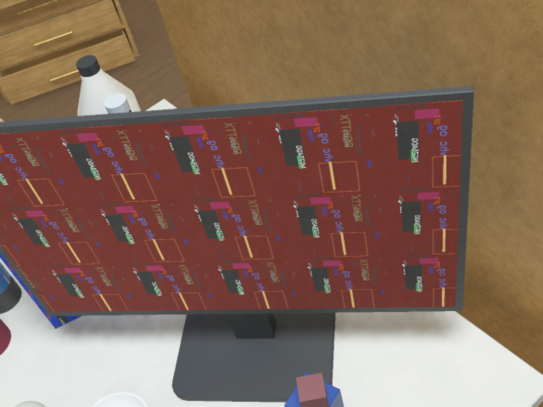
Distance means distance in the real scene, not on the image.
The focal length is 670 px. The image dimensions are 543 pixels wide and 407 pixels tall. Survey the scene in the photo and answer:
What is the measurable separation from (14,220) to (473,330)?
1.967ft

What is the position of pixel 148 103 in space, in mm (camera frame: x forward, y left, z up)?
(2647, 485, 395)

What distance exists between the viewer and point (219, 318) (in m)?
0.978

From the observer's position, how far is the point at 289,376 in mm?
896

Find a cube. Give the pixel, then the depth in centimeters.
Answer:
(312,391), 68.4 centimeters

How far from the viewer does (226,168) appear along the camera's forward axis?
0.677m

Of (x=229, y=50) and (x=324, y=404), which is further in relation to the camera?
(x=229, y=50)

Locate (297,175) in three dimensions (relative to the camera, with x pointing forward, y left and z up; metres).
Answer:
(0.674, -0.026, 0.028)

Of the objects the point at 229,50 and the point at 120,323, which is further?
the point at 229,50

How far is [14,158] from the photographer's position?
0.699 m

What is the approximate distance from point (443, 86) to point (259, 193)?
0.814 feet

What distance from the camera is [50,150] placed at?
684mm

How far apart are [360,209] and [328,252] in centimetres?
8.2

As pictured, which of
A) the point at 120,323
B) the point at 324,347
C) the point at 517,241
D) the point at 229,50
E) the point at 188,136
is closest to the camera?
the point at 188,136

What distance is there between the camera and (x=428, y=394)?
0.855 metres

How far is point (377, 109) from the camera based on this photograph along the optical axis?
0.601 meters

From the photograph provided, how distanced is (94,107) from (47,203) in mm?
254

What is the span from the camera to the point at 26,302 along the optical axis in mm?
1077
